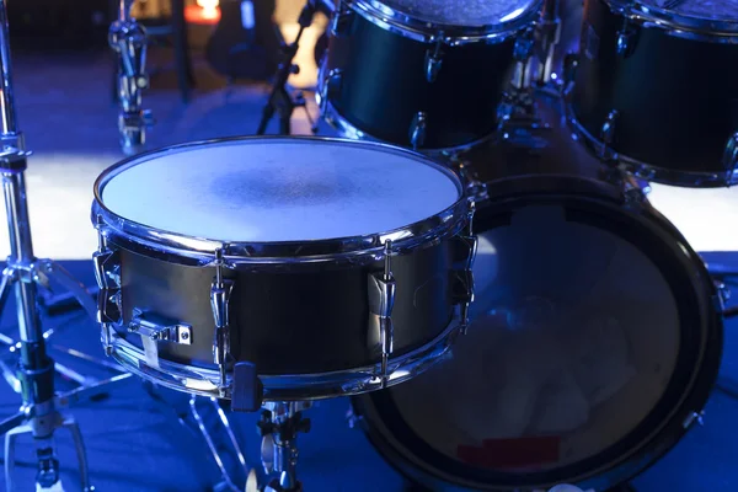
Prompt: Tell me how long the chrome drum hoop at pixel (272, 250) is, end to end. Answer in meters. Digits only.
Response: 0.350

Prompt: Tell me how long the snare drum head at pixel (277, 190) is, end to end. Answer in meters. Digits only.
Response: 0.386

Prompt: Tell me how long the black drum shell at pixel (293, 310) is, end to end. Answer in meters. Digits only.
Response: 0.324

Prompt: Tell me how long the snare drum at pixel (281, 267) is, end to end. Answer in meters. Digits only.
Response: 0.368

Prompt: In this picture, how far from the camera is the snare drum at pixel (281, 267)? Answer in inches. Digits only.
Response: 45.5

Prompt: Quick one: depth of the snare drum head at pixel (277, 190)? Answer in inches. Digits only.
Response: 51.3

